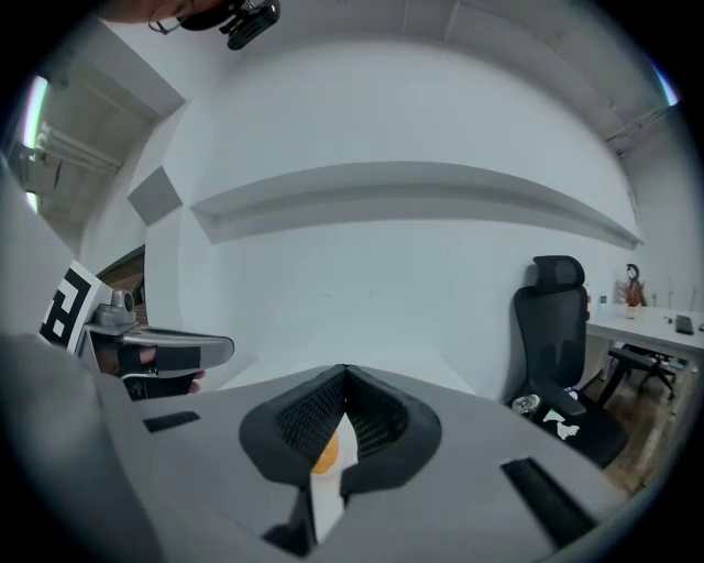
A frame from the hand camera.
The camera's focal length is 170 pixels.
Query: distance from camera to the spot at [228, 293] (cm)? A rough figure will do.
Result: Around 67 cm.
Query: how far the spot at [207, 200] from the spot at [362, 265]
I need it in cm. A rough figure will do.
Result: Around 71 cm.
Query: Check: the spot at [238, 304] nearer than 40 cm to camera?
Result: No
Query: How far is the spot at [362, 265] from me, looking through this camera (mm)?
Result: It's roughly 625 mm from the lens.
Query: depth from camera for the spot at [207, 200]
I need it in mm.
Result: The camera is 520 mm from the spot at [207, 200].
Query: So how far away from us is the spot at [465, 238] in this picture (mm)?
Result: Around 592 mm.
